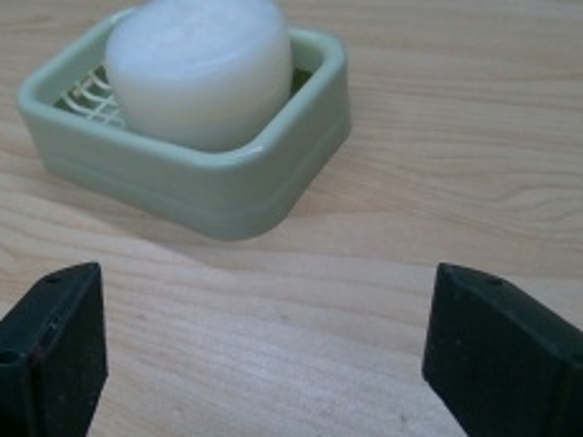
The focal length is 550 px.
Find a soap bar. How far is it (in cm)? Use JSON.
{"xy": [198, 61], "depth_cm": 17.6}
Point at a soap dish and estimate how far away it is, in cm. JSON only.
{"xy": [218, 190], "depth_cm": 18.0}
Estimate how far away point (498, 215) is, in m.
0.181
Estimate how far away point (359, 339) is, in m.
0.163
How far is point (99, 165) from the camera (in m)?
0.209
